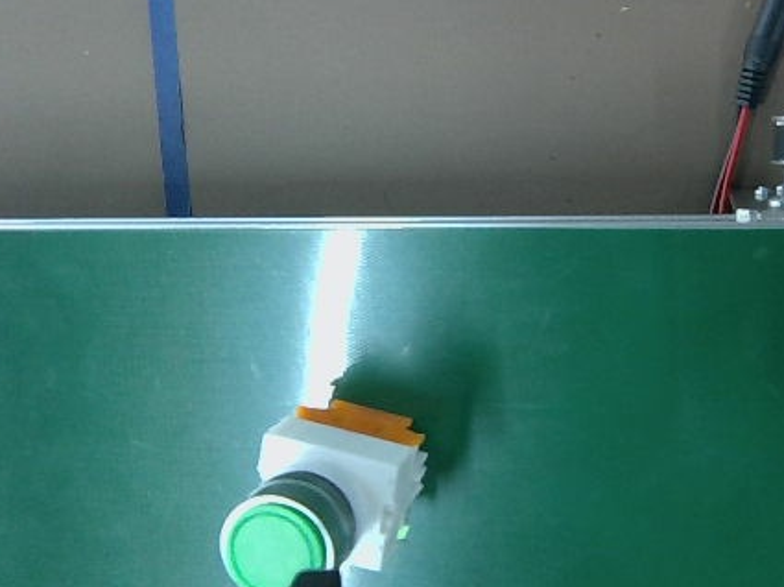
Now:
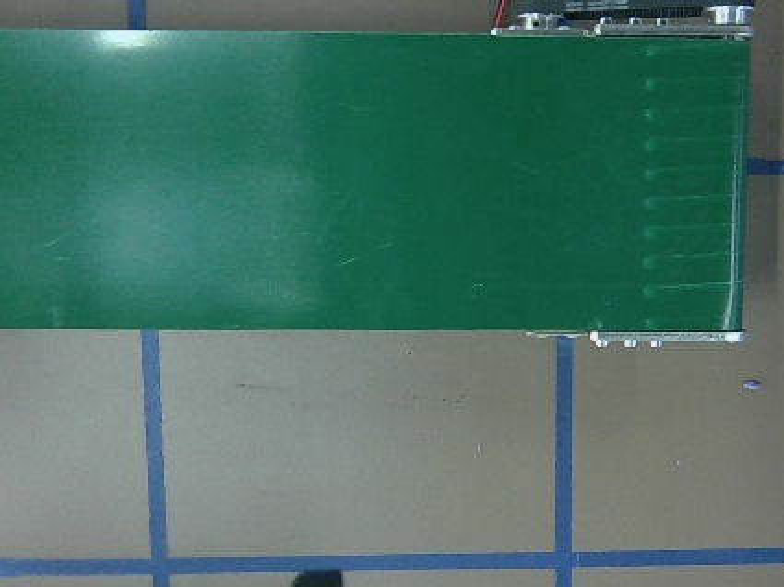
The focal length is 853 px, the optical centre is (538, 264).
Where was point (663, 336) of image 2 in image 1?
out of view
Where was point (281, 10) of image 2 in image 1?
[382, 138]
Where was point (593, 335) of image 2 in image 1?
out of view
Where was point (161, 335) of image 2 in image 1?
out of view
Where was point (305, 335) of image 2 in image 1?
out of view
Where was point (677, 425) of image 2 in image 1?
out of view
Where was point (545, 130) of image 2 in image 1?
out of view
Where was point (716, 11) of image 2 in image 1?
out of view
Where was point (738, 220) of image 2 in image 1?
out of view
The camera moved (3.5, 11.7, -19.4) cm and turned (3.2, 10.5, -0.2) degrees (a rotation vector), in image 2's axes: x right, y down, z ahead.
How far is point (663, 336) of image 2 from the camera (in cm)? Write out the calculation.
Same point in image 1: out of view, so can't triangulate
Depth by eye ≈ 44.6 cm
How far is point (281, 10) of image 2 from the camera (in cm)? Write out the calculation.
Same point in image 1: (382, 138)
Lens distortion: small
Without the rotation = (382, 138) rotated by (-3.2, -10.5, 0.2) degrees = (215, 180)
Disparity in y = 180 − 10 = 170 px
Pixels from centre = 180 − 264 = -84 px
Depth = (focal length × move down − pixels from centre × move ahead) / disparity = (853 × 11.7 − (-84) × (-19.4)) / 170 = (9980.1 − 1629.6) / 170 = 8350.5 / 170 = 49.1 cm
